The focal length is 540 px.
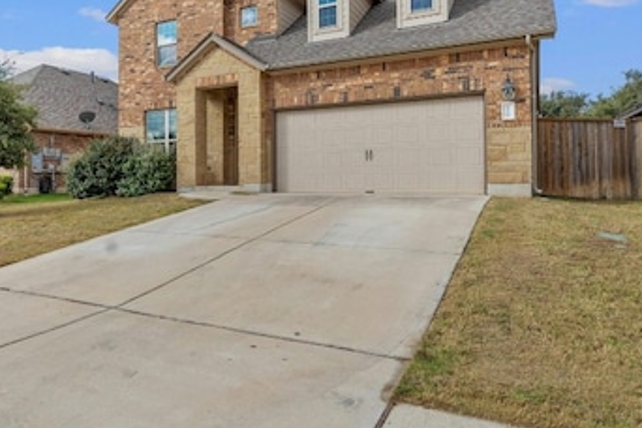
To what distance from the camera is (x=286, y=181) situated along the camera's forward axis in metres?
14.3

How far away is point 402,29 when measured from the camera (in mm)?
13911

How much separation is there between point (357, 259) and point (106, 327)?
3.33m

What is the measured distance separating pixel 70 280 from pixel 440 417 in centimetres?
465

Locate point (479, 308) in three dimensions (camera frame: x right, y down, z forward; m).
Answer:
(1.37, 0.82, 5.35)

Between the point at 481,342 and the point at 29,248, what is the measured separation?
21.6 feet

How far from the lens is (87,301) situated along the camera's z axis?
5.51 metres

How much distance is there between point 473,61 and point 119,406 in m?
11.4

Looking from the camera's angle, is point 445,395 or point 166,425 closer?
point 166,425

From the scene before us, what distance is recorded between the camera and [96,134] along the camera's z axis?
2275 cm

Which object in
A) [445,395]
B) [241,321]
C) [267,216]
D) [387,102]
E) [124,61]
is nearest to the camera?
[445,395]

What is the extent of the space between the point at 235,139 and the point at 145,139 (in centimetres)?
307

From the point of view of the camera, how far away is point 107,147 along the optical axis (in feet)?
49.7

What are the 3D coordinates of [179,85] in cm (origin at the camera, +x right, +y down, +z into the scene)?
(-404, -368, 1477)

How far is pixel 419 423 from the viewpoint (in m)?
3.40

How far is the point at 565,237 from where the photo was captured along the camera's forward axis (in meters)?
8.05

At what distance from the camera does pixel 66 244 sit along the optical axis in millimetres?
8138

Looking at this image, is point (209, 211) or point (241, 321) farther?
point (209, 211)

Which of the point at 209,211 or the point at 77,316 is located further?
the point at 209,211

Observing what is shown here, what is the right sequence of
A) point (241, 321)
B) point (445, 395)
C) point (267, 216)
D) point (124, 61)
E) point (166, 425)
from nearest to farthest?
1. point (166, 425)
2. point (445, 395)
3. point (241, 321)
4. point (267, 216)
5. point (124, 61)

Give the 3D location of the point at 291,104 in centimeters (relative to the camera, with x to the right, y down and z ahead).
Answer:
(-79, -289, 1405)

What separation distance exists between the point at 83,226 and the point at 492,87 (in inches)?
362

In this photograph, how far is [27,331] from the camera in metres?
4.56
